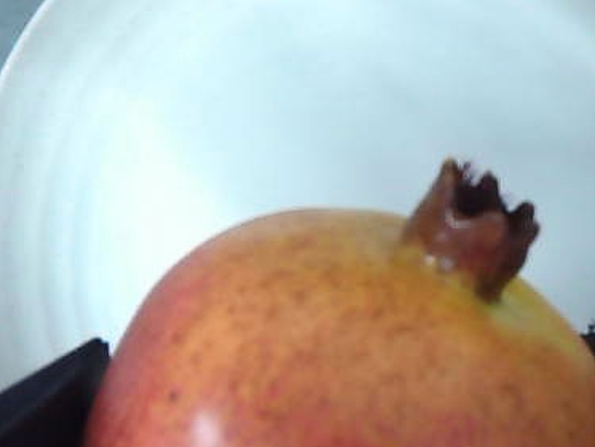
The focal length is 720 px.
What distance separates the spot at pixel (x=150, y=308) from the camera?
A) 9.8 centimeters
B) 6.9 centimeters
A
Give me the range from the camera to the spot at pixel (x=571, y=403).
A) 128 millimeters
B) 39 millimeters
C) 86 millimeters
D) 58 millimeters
C
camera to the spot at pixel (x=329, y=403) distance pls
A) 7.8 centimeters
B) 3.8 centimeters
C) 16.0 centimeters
A
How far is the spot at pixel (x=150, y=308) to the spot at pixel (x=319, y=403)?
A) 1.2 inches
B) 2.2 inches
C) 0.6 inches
A
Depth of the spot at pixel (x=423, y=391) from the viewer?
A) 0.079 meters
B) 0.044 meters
A
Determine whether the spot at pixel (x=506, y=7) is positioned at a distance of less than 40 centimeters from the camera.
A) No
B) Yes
B
